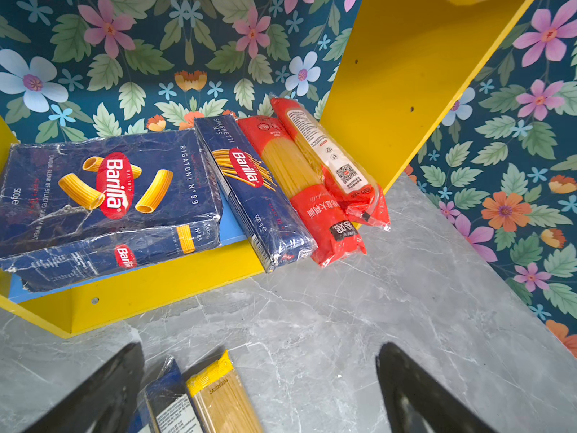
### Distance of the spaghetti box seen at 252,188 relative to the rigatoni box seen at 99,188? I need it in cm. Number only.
16.7

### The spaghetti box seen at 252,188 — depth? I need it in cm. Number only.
30.8

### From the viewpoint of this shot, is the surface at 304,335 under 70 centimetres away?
Yes.

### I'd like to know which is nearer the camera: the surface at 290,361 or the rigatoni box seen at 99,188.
rigatoni box seen at 99,188

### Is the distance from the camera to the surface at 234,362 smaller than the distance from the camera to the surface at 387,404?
No.

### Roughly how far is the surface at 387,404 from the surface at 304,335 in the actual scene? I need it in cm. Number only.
33.4

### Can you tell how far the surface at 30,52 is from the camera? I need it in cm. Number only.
32.3

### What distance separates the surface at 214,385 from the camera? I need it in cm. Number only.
30.9

